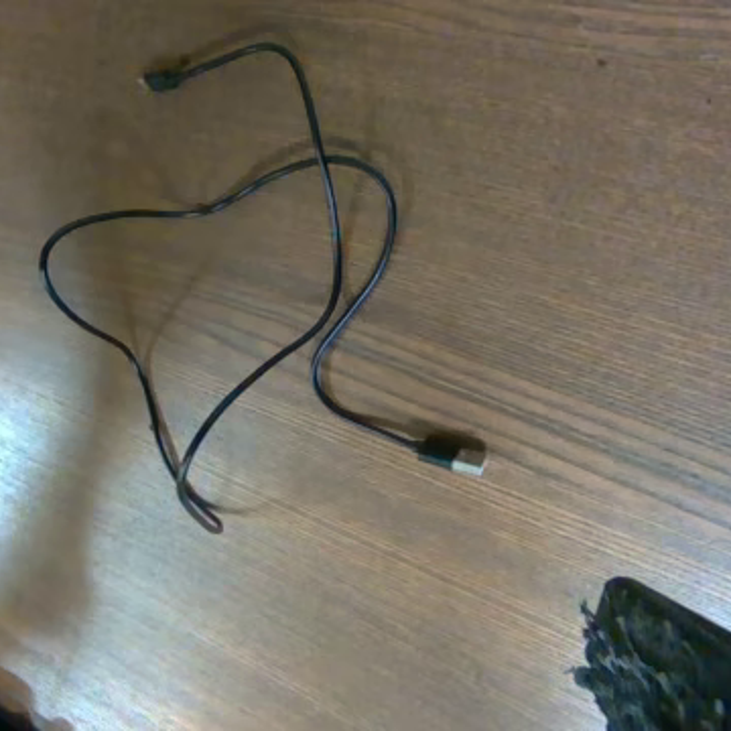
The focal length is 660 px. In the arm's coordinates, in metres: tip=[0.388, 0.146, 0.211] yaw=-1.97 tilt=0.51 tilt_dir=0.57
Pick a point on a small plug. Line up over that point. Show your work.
Small plug: at (447, 449)
Spot straight below the gripper: (491, 377)
Error right in the image ≈ -0.017 m
Error up in the image ≈ -0.033 m
Image right, in the arm's axes = (cos(yaw), sin(yaw)) = (cos(-1.97), sin(-1.97)) = (-0.389, -0.921)
Image up, in the arm's axes = (-sin(yaw), cos(yaw)) = (0.921, -0.389)
Move = error right × image right + error up × image up = -0.017 × (-0.389, -0.921) + (-0.033) × (0.921, -0.389) = (-0.024, 0.028) m
Target = tip + move = (0.388, 0.146) + (-0.024, 0.028) = (0.364, 0.174) m
Length of the move = √((-0.024)² + 0.028²) = 0.037 m
Already lined up (within 0.02 m)? 0.037 ≥ 0.02, so no
